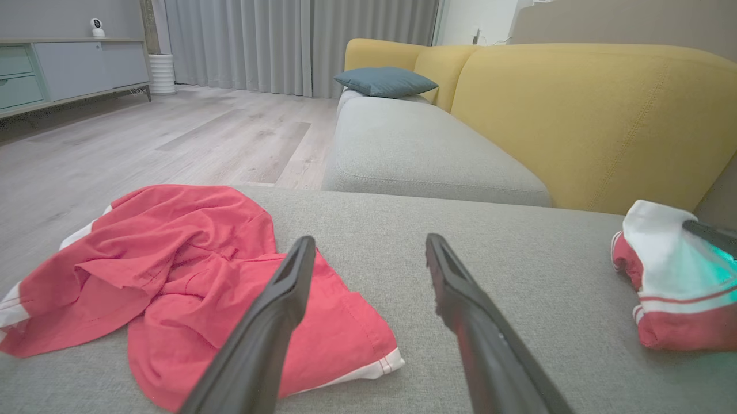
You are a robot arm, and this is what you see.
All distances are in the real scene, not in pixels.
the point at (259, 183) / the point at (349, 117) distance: 0.5 m
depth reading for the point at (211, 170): 1.3 m
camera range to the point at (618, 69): 0.6 m
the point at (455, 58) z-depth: 1.6 m
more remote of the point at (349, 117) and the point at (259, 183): The point at (259, 183)
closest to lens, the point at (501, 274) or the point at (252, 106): The point at (501, 274)
